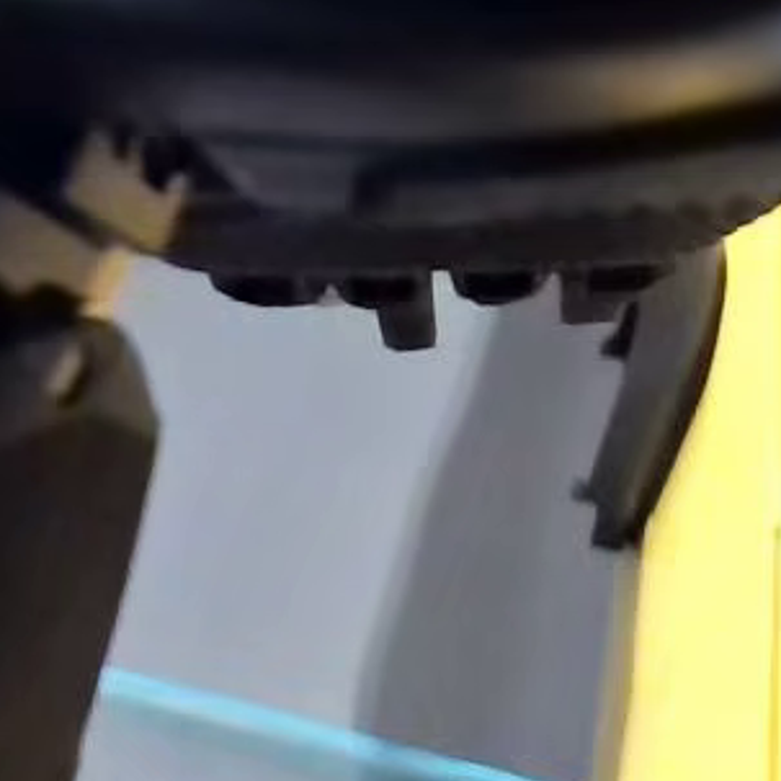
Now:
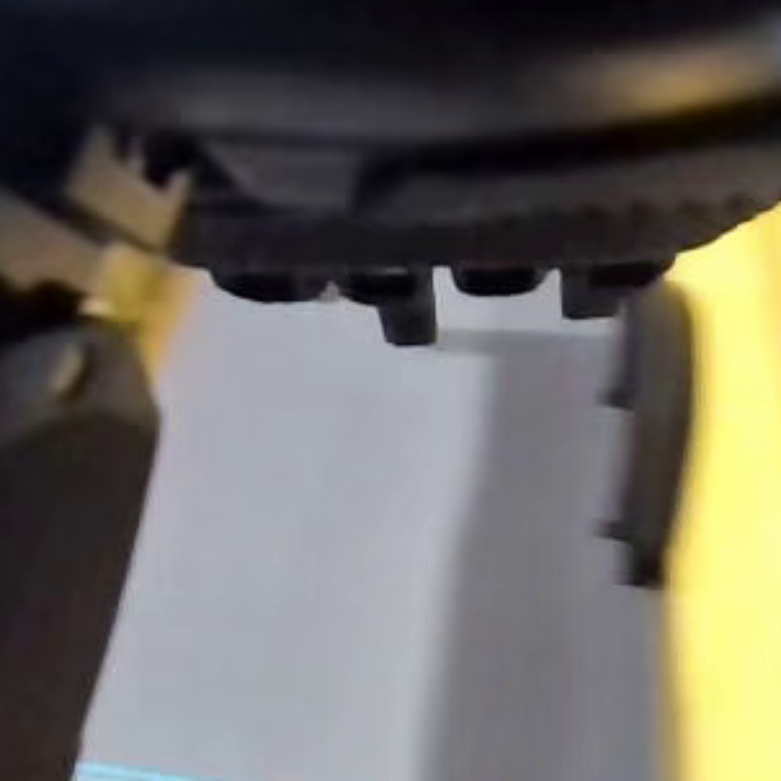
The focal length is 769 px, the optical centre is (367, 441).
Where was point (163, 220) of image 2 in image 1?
on the gripper
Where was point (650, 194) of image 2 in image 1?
on the gripper
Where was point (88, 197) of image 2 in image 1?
on the gripper
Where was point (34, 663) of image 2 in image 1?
on the gripper
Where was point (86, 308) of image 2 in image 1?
on the gripper
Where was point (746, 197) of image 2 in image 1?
on the gripper
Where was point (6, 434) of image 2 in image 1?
on the gripper
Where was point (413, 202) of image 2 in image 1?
on the gripper
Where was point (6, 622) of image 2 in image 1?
on the gripper
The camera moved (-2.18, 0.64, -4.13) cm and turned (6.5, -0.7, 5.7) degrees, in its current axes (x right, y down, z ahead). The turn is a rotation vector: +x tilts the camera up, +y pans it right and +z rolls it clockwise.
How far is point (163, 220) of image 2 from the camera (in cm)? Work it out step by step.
Match in image 1: it moves with the camera, so can't triangulate
Estimated depth: about 6.6 cm
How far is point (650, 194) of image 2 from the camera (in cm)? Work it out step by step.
Match in image 1: it moves with the camera, so can't triangulate
Estimated depth: about 6.3 cm
